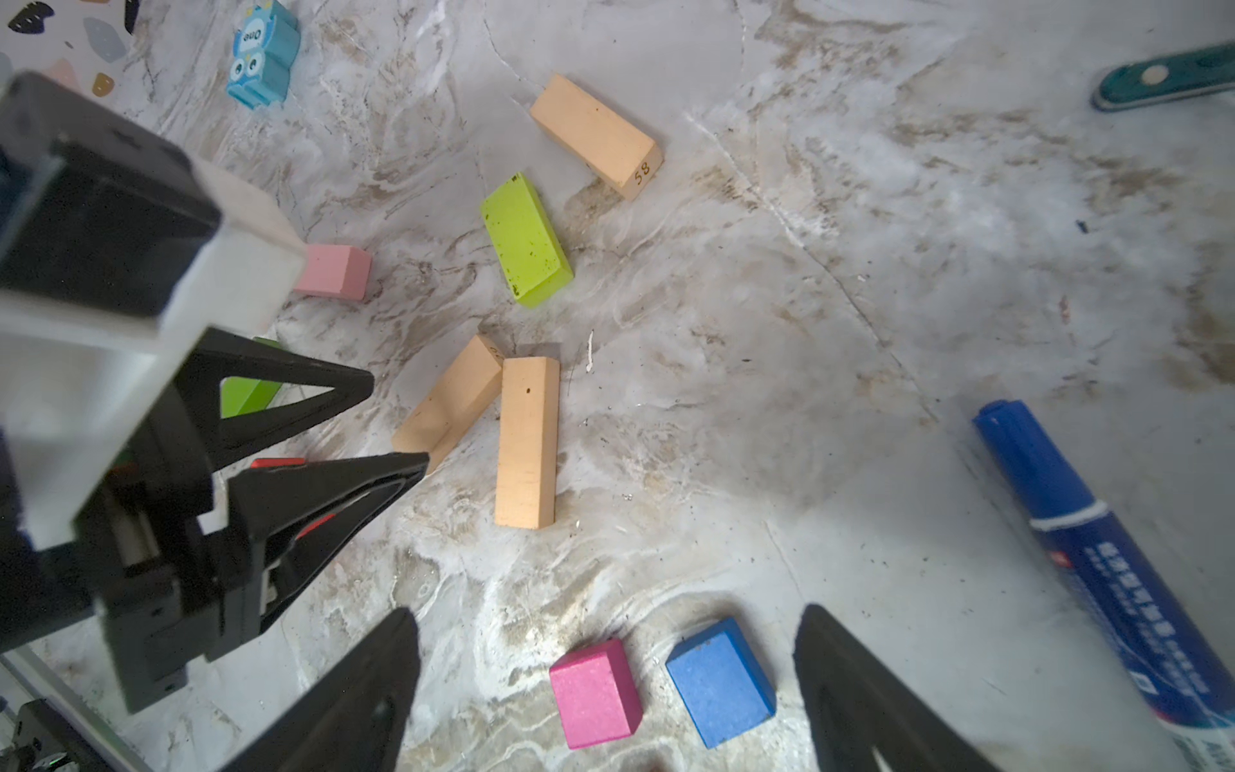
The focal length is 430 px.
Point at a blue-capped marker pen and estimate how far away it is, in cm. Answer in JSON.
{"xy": [1095, 568], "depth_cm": 12.4}
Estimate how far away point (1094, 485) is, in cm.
13.9
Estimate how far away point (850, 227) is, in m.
0.176
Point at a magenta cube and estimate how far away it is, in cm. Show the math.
Position in the image: (595, 692)
Opposite edges: (557, 705), (634, 684)
Apparent size = sqrt((634 - 557)^2 + (705 - 684)^2) = 80 px
Physical size ≈ 3.3 cm
Distance from the camera = focal length * physical size / apparent size = 430 * 3.3 / 80 = 17.7 cm
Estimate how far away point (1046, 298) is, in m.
0.150
